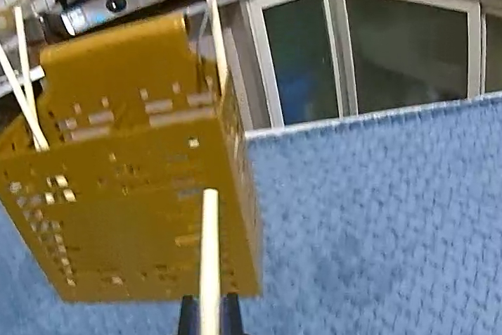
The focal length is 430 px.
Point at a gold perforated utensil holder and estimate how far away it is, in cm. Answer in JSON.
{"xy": [179, 146], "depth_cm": 21.8}
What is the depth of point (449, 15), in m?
0.890
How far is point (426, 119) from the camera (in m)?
0.392
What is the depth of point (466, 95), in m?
0.975
